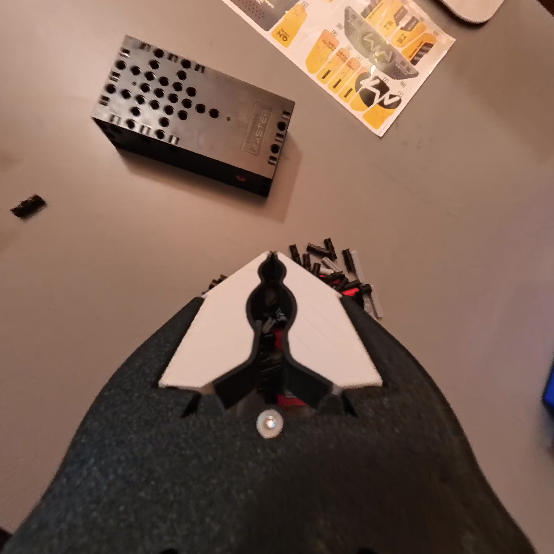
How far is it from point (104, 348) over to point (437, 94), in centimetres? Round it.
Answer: 32 centimeters
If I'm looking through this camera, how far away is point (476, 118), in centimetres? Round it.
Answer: 20 centimeters
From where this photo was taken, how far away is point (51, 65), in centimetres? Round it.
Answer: 15 centimeters
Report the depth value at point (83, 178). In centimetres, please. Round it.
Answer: 15 centimeters
